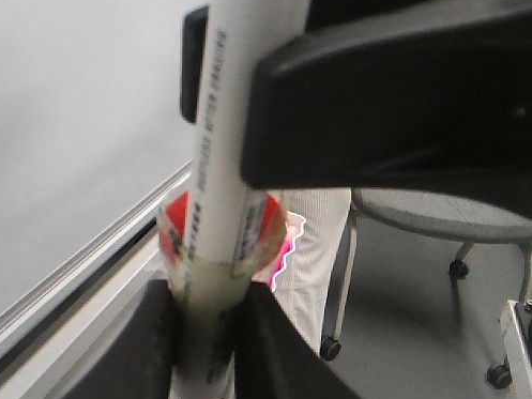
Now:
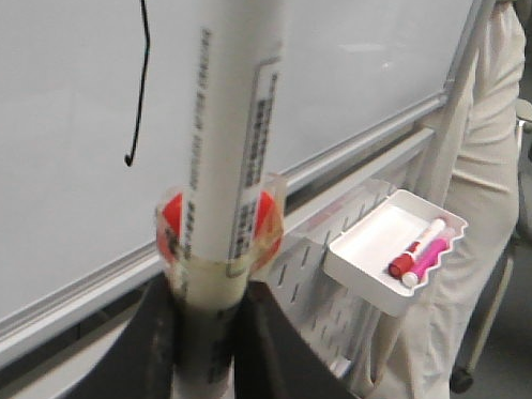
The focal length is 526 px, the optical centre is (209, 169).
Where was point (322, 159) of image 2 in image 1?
[155, 198]
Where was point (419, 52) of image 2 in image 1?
hidden
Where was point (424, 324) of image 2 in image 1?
[289, 310]
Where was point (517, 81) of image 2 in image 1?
hidden
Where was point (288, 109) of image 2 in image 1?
[104, 163]
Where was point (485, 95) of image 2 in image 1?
hidden
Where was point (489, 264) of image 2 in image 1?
[335, 243]
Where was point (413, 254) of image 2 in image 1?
hidden
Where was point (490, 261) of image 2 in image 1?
[335, 240]
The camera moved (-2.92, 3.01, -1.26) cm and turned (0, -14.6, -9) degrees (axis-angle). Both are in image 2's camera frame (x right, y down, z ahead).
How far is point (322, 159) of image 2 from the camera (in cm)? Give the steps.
Same point in image 1: (155, 198)
Lens distortion: small
Corrected for the turn = (155, 198) rotated by (0, 14.6, 9) degrees = (285, 200)
Parallax in y = 200 - 159 = 41 px
Pixels from centre = 200 - 169 = 31 px
Depth = (focal length * move down - pixels from centre * move ahead) / parallax = (526 * 3.01 - 31 * (-1.26)) / 41 = (1583.26 - (-39.06)) / 41 = 1622.32 / 41 = 39.6 cm
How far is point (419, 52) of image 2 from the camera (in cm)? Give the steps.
Same point in image 1: hidden, so can't triangulate
Depth by eye ≈ 48.8 cm
